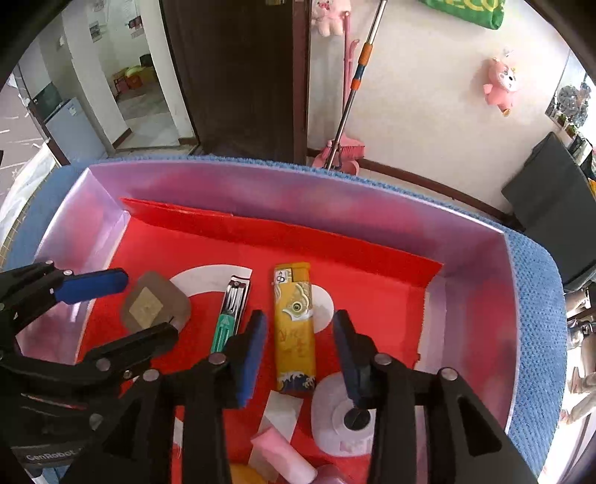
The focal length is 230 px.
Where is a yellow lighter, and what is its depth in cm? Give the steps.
Location: (294, 333)
Edge pixels: (274, 329), (312, 327)
Apparent size = sqrt((312 - 274)^2 + (329 - 327)^2) = 38 px
Physical size ≈ 2.3 cm
Depth = focal length * physical size / apparent size = 230 * 2.3 / 38 = 13.9 cm
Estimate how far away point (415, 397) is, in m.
0.063
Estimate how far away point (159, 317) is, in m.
0.123
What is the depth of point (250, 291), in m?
0.149
